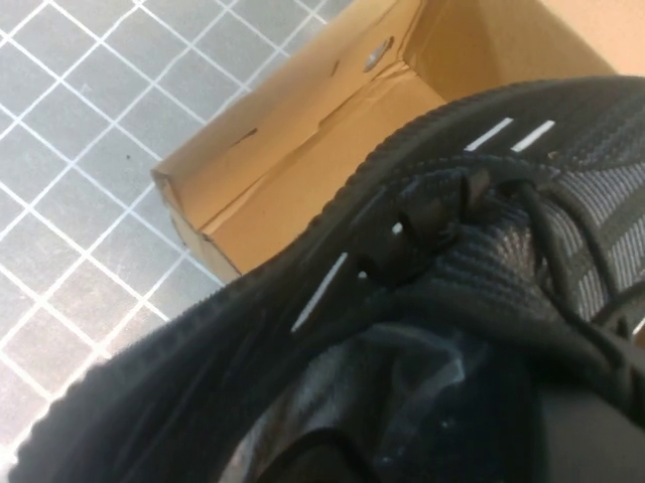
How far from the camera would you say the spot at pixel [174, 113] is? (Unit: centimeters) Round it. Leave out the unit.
42
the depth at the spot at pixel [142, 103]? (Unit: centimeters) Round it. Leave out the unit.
42
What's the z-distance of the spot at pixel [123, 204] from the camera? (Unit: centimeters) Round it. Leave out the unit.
40
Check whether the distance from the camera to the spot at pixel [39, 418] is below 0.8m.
Yes.
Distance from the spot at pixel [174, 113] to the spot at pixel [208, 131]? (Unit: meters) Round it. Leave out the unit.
0.14
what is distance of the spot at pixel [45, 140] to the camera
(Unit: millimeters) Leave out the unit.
406
